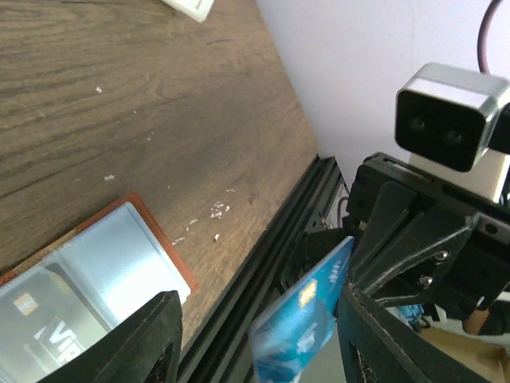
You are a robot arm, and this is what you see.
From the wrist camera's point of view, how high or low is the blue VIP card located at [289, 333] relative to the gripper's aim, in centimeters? 2.3 centimeters down
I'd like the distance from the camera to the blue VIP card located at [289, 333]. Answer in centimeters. 11.4 centimeters
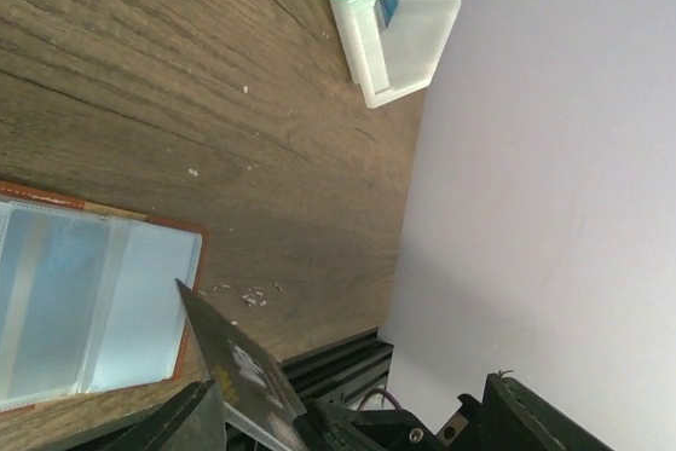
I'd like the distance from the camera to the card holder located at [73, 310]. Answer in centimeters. 23.5 centimeters
